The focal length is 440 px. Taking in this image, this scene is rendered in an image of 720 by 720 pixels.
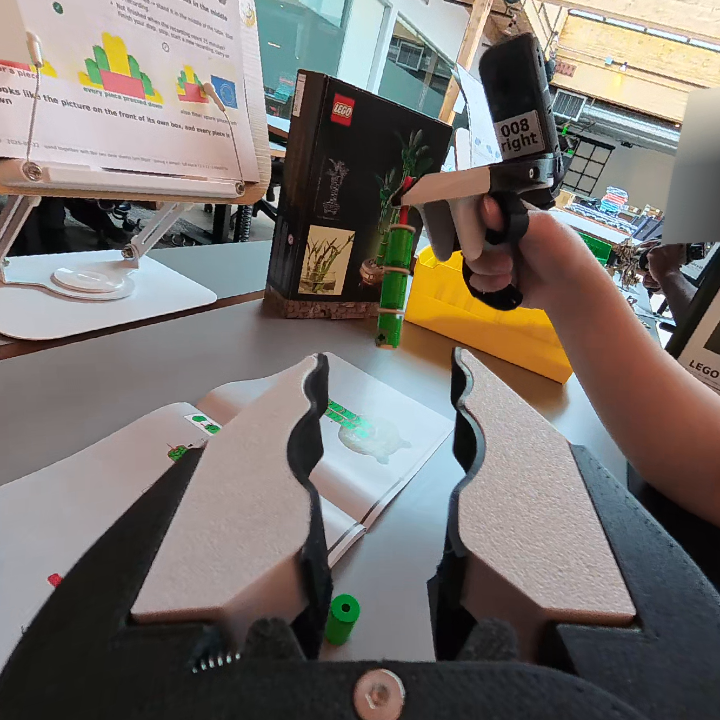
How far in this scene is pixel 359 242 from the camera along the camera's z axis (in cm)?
57.2

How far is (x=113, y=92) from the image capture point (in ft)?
1.255

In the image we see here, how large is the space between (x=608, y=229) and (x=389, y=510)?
289.3 centimetres

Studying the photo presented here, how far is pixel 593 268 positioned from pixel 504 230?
3.67 inches

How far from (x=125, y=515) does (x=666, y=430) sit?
0.416m

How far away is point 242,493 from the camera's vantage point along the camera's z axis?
0.270 ft

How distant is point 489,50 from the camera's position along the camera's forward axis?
33.9 centimetres

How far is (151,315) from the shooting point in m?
0.478

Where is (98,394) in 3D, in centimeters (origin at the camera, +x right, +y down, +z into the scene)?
(-20.1, 2.9, 35.3)

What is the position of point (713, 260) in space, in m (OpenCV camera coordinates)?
(0.535, -0.147, 0.630)

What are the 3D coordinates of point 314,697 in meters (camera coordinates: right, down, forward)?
(-0.005, 0.039, 0.048)

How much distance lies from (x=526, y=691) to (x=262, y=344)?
18.42 inches

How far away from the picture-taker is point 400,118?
520 millimetres

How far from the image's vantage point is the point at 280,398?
0.362 ft

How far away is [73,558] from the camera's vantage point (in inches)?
9.24

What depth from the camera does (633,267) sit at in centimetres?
153.4
